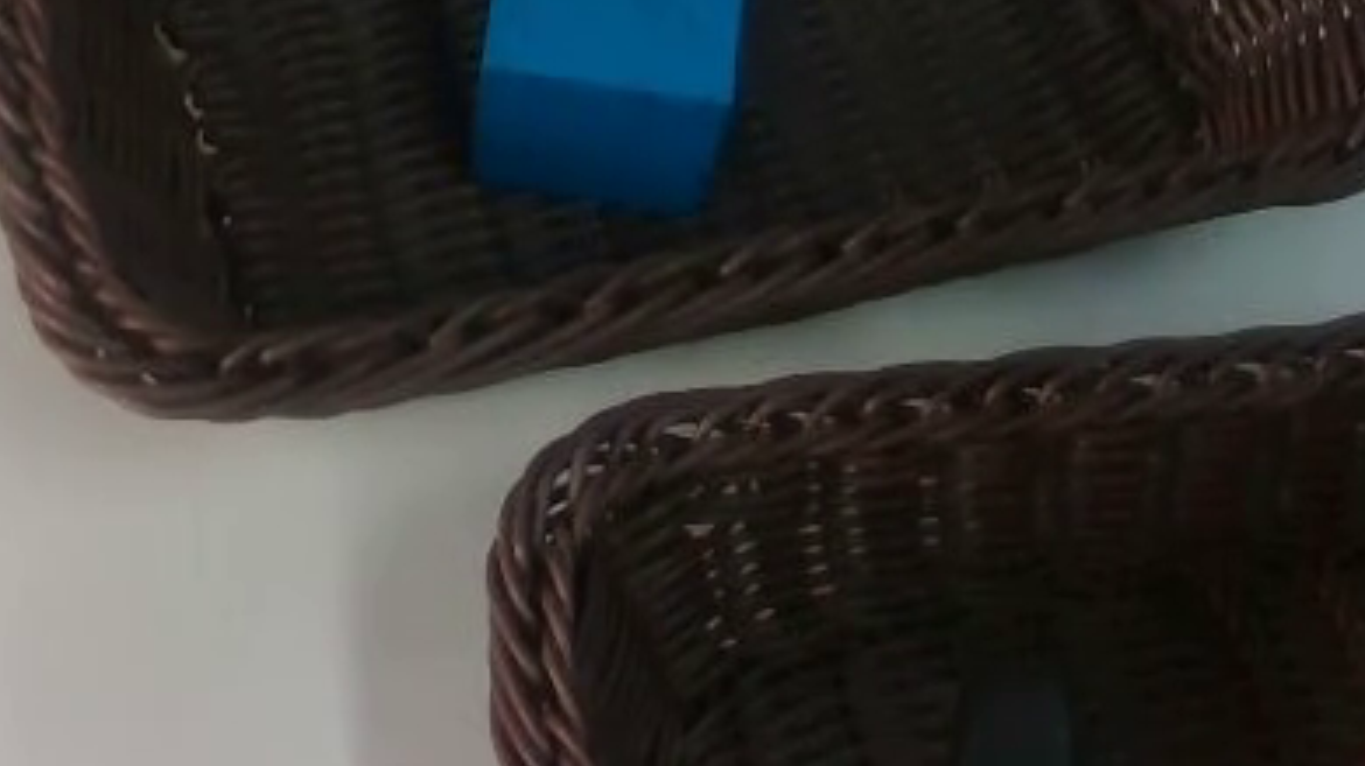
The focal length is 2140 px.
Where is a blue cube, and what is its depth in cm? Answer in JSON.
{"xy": [610, 40], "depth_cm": 41.8}
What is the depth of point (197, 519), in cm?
42.3
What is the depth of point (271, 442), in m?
0.434
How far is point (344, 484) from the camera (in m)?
0.433
